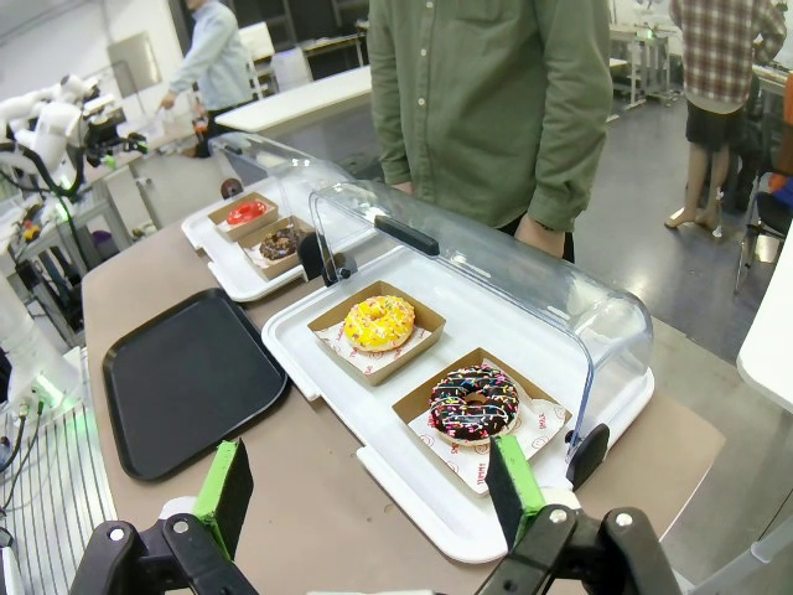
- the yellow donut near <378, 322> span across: 91 mm
